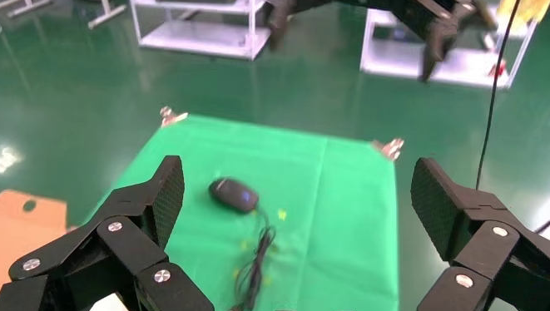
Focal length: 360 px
measured depth of the surface at (545,106) ... 204 cm.
the black oval mouse depth ... 66 cm.
